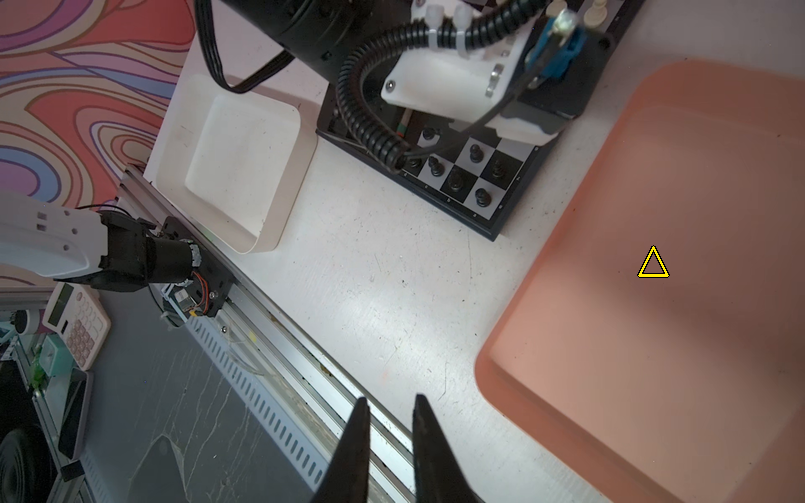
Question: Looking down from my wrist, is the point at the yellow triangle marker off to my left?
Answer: No

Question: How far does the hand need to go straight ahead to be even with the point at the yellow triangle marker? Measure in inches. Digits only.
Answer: 5.0

